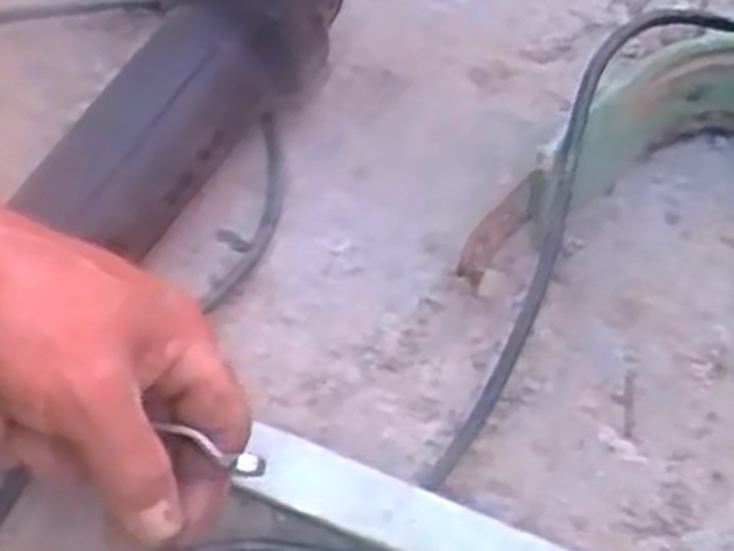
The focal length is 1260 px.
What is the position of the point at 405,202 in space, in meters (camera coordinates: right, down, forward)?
(0.018, -0.033, 0.578)

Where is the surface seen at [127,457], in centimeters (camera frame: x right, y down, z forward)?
(-7.7, 5.9, 40.6)

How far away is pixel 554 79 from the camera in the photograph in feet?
2.07

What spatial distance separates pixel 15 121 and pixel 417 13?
0.21 m

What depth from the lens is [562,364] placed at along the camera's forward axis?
0.54 metres

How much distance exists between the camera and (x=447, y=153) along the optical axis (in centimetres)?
59.6

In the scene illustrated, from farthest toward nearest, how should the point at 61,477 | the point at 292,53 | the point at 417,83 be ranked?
the point at 417,83 > the point at 292,53 > the point at 61,477

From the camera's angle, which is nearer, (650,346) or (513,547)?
(513,547)

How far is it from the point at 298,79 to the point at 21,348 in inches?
9.12

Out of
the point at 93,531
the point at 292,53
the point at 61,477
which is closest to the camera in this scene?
the point at 61,477

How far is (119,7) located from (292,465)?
0.906ft

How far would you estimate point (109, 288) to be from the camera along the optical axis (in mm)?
408

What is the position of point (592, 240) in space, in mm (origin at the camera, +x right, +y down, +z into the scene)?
(103, -16, 574)

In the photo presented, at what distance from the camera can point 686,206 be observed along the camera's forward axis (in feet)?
1.91

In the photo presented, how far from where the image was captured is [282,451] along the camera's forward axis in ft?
1.60

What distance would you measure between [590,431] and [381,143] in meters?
0.17

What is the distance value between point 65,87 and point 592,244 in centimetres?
26.5

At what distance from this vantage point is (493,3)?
65.0 cm

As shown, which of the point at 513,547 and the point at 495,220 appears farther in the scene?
the point at 495,220

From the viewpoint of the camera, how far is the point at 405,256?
0.56 meters

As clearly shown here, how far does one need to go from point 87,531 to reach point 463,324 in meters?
0.18

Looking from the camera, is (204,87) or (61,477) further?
(204,87)

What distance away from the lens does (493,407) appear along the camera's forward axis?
0.52 meters
